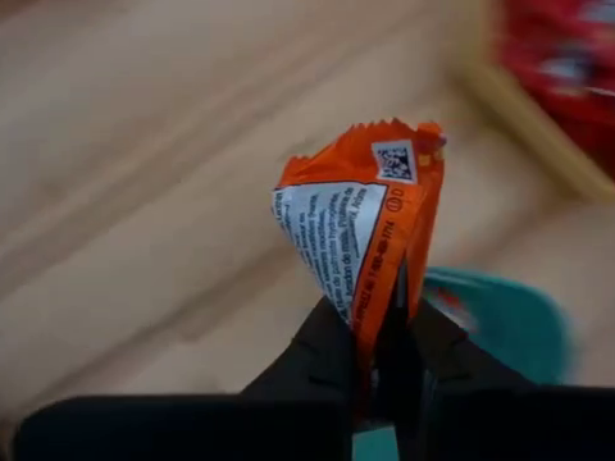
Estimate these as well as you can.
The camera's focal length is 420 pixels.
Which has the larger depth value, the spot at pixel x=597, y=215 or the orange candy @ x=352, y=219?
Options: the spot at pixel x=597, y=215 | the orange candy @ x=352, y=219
the spot at pixel x=597, y=215
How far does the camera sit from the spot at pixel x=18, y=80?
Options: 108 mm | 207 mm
207 mm
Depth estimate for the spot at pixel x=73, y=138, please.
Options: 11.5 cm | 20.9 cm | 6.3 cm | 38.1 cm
20.9 cm
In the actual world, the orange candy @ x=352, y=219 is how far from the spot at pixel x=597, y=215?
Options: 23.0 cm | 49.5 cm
23.0 cm
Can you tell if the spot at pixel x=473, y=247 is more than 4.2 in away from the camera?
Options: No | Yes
Yes
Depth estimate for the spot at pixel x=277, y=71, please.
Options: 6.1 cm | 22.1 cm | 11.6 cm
22.1 cm
